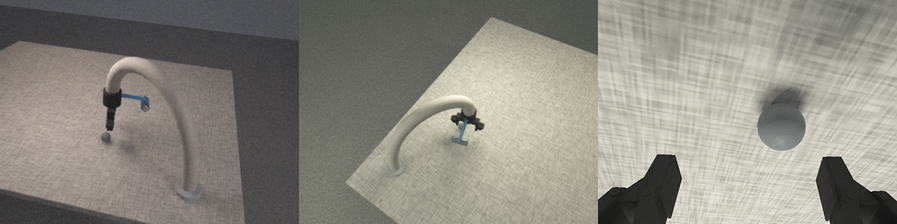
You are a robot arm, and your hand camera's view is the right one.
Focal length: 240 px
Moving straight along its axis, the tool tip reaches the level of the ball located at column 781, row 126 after 0.04 meters.
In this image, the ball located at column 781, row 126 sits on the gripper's right.
